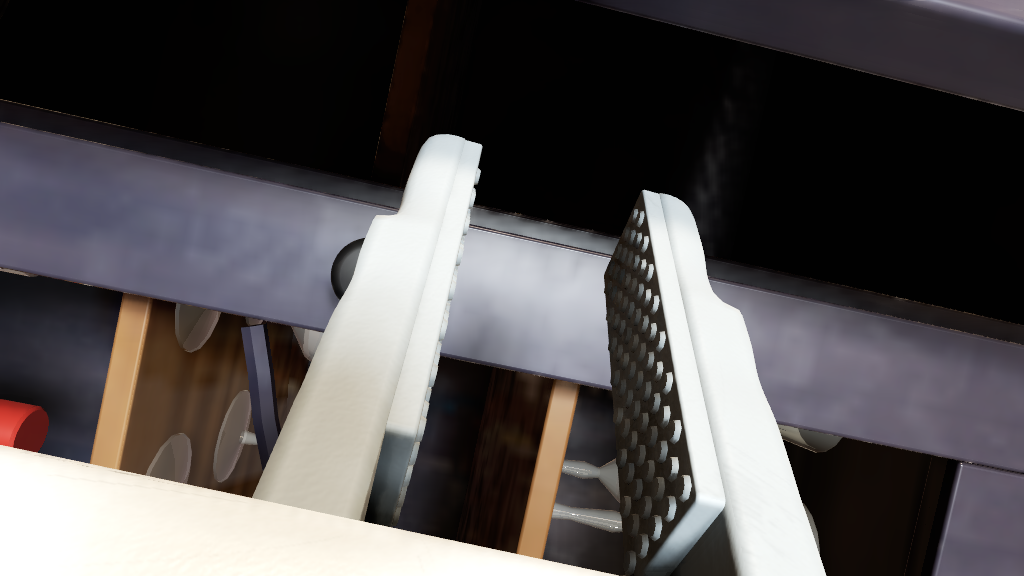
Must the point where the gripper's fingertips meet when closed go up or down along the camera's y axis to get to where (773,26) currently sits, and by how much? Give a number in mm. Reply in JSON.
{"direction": "up", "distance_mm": 23}

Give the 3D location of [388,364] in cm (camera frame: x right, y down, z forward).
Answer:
(-1.4, 0.9, 7.5)

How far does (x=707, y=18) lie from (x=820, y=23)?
0.062 feet

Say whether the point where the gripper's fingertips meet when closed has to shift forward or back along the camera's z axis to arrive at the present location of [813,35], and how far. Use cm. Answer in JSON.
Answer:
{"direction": "back", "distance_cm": 2.6}

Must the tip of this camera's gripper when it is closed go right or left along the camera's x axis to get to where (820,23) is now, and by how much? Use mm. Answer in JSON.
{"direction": "right", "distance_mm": 45}

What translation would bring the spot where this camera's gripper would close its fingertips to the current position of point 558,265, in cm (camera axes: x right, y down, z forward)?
(1.1, 1.4, 12.9)

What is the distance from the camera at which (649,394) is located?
9.6 cm

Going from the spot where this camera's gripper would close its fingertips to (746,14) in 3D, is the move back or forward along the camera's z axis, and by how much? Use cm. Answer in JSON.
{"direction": "back", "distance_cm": 2.8}

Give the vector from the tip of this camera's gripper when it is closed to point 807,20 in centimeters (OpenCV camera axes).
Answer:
(4.3, -2.3, -2.8)

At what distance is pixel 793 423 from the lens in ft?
0.930

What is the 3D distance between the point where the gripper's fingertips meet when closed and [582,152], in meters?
0.593

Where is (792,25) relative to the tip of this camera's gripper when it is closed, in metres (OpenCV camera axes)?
(0.041, -0.023, -0.027)

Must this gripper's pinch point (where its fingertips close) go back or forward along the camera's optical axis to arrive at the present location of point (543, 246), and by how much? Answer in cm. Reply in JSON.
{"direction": "forward", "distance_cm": 12.8}

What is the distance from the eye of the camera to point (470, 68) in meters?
0.708

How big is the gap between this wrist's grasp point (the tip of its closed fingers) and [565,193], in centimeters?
58.5

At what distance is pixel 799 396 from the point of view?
0.929 ft

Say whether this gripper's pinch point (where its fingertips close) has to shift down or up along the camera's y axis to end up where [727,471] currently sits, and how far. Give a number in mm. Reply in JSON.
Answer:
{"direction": "down", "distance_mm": 44}

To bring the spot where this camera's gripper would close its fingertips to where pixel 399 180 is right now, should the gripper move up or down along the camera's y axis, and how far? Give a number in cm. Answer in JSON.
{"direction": "up", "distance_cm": 2.8}
